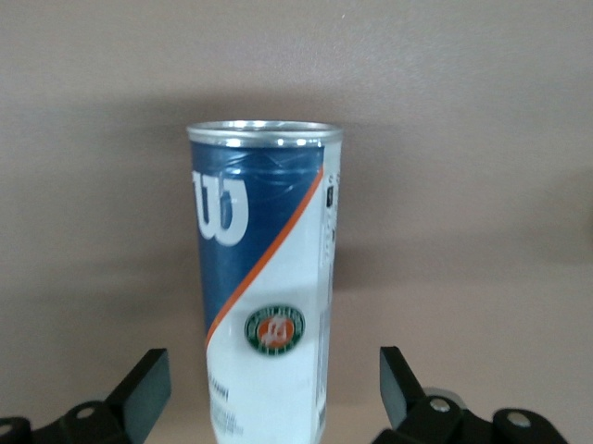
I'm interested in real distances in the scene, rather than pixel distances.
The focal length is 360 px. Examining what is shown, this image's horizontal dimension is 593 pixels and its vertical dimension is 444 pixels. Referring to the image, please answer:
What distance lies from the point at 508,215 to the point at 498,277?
0.140 feet

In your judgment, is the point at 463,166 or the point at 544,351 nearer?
the point at 463,166

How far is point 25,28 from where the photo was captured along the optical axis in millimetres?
188

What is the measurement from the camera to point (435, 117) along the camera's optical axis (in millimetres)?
202

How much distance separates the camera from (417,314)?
24.5 cm

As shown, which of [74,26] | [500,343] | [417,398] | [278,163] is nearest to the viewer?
[417,398]

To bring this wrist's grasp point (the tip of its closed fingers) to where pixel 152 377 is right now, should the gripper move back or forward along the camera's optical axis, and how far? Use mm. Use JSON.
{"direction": "back", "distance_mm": 32}

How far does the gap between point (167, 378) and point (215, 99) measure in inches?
5.66

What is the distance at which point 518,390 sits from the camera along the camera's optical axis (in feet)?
0.876

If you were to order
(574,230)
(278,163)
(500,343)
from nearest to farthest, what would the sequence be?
(278,163), (574,230), (500,343)

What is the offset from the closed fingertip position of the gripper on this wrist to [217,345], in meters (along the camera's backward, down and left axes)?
(-0.012, 0.000, 0.029)

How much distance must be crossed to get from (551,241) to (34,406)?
39.2cm

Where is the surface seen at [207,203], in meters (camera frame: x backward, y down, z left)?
(-0.155, -0.008, 0.040)

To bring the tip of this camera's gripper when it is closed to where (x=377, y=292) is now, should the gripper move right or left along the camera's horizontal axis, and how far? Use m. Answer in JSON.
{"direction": "right", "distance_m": 0.063}

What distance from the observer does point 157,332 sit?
25.2 centimetres

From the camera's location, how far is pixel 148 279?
0.781 ft

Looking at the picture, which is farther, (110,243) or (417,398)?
(110,243)

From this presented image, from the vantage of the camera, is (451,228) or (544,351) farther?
(544,351)

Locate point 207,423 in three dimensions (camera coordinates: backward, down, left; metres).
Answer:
(-0.281, 0.158, 0.073)

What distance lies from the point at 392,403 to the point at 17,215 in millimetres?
242

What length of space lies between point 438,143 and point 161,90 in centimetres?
16.0

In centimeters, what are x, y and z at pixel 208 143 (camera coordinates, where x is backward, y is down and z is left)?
(-14.5, -3.2, 3.7)

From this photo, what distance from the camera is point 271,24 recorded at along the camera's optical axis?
0.187 m

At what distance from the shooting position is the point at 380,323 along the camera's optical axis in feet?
0.814

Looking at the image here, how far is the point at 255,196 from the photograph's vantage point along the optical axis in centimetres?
14.5

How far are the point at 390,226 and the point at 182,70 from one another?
5.94 inches

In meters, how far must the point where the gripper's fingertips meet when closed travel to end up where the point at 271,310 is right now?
0.020
